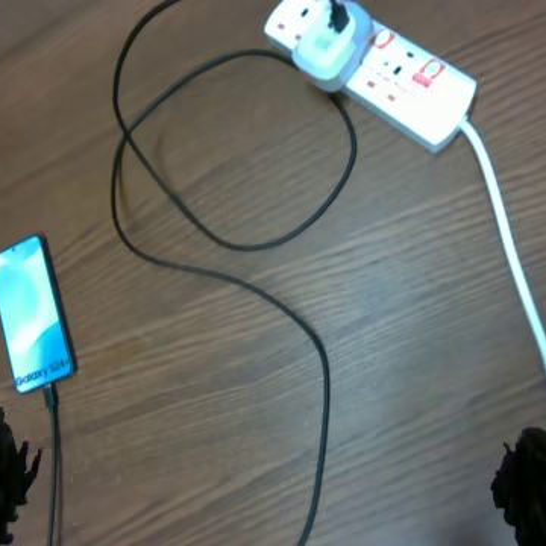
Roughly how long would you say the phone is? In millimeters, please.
155mm.
